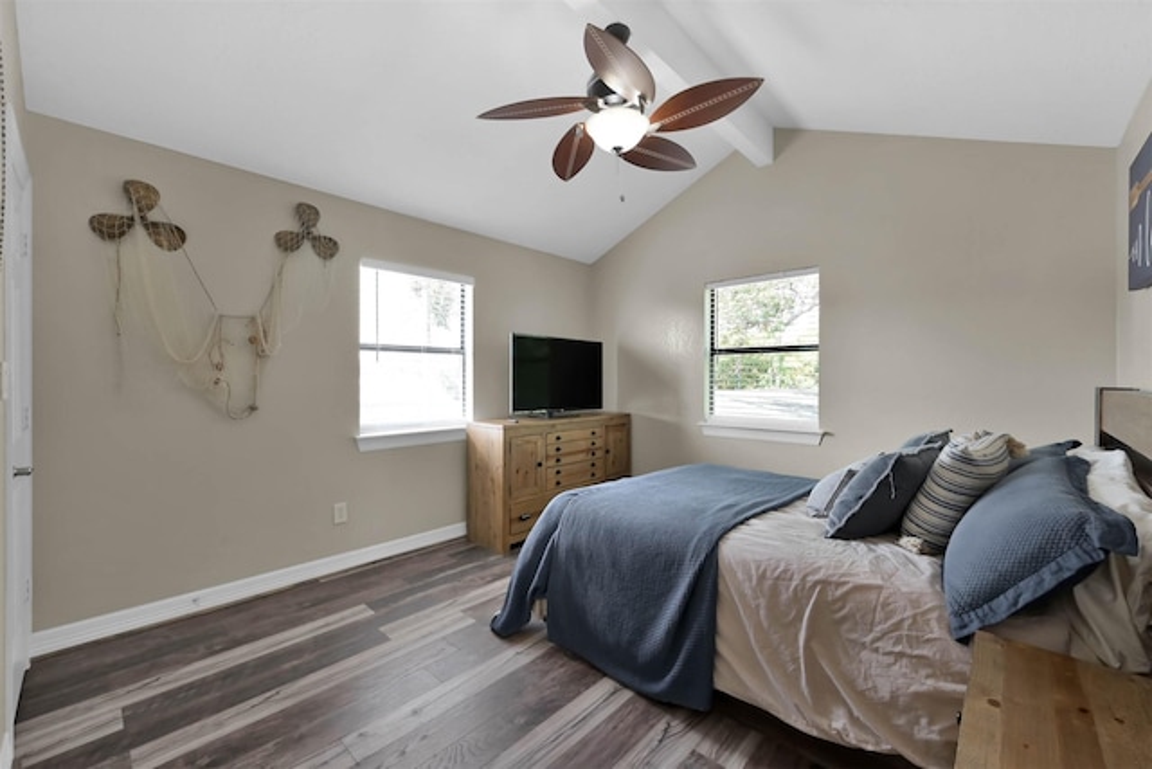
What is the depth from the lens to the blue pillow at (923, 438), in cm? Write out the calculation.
Edges: (902, 444), (950, 436)
Physical span across the view ≈ 21.9 cm
Span in pixels = √((950 - 902)² + (444 - 436)²) = 49 px
Focal length ≈ 510 px
Depth = focal length · physical span / span in pixels = 510 · 21.9 / 49 = 227.9 cm
